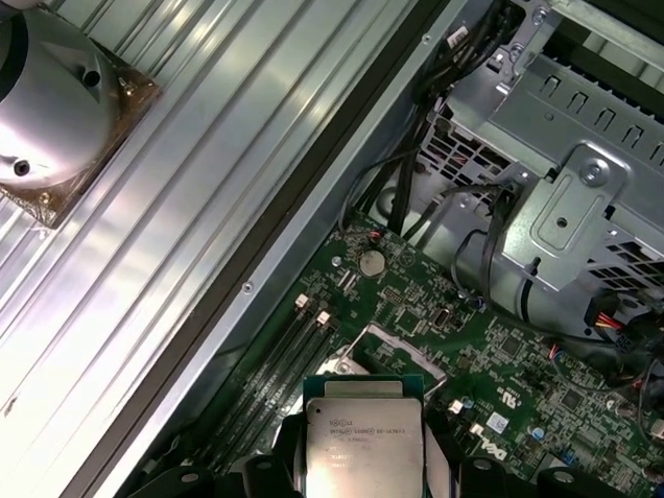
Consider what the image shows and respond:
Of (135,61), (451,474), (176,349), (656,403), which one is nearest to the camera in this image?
(451,474)

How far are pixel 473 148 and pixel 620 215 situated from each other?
95 millimetres

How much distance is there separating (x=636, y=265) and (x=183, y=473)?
294 millimetres

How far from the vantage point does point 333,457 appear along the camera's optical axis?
14.5 cm

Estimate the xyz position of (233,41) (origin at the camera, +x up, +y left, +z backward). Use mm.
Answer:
(190, 90, -377)

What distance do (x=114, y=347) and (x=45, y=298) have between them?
0.076m

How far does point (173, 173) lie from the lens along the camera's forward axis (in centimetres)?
36.5

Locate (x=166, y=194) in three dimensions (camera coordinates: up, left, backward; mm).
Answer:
(48, 146, -364)

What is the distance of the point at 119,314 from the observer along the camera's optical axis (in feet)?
1.161

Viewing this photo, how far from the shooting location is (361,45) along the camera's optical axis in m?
0.376

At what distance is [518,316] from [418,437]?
21.9cm

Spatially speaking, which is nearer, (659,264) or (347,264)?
(659,264)

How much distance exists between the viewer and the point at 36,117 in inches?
11.83

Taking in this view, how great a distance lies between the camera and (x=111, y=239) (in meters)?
0.360

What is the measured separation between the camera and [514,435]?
30.5cm

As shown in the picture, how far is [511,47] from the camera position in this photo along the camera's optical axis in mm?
233

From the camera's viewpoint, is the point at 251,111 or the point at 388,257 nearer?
the point at 388,257

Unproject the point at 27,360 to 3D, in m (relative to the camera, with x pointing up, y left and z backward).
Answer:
(-0.096, 0.263, -0.350)

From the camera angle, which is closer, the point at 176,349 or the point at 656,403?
the point at 176,349

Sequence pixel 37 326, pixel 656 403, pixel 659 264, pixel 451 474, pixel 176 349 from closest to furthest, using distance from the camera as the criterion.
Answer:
pixel 451 474
pixel 176 349
pixel 659 264
pixel 656 403
pixel 37 326

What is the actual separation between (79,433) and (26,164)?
22.9 centimetres

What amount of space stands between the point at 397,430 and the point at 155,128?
0.335 metres

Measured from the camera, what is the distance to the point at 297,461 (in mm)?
125
